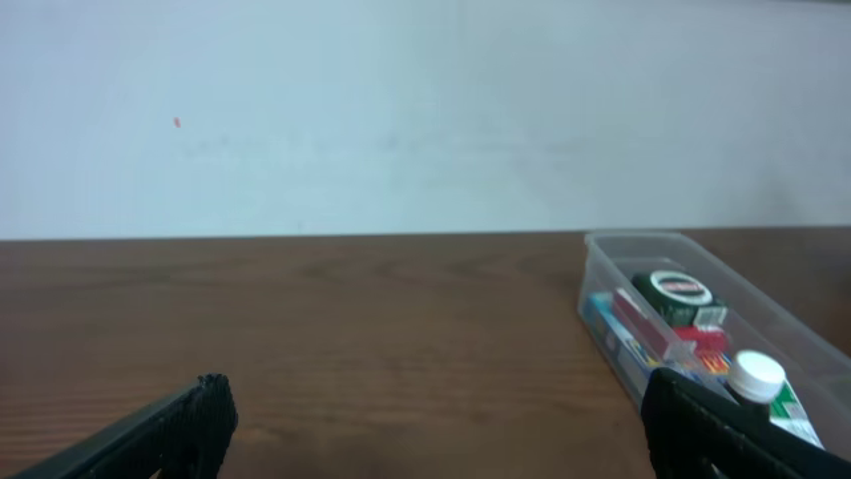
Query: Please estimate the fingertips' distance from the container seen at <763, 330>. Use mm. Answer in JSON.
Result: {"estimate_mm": 440}
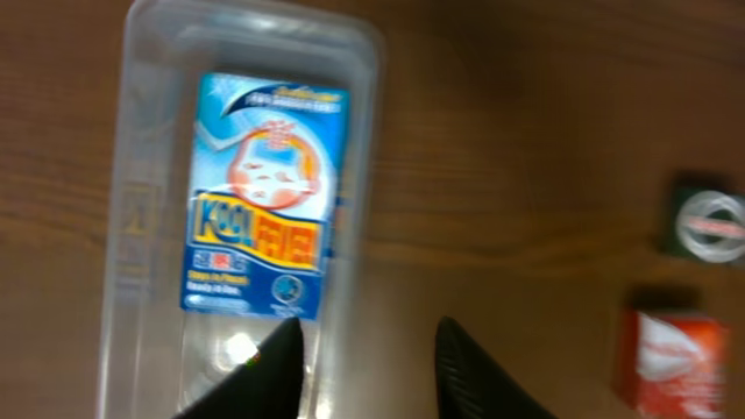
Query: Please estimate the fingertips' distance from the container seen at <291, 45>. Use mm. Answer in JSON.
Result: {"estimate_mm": 265}
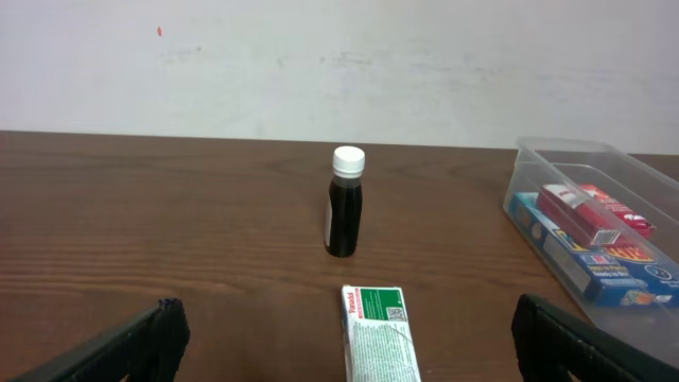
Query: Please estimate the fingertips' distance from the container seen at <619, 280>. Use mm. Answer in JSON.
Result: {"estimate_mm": 336}
